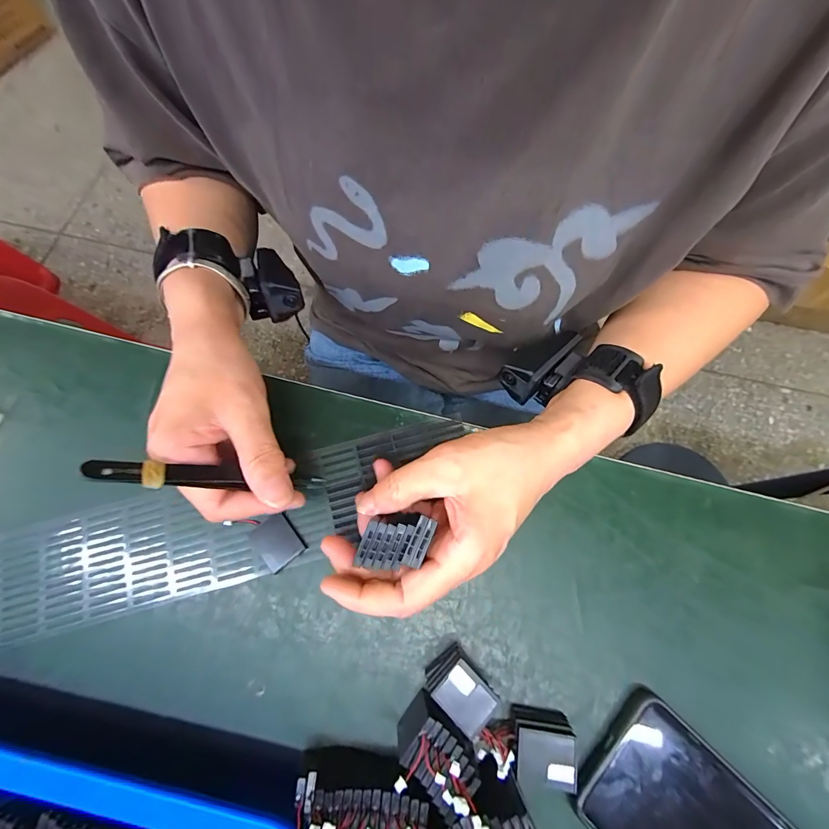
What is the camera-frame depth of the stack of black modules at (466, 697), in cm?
21.9
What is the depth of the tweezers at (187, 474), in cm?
21.3
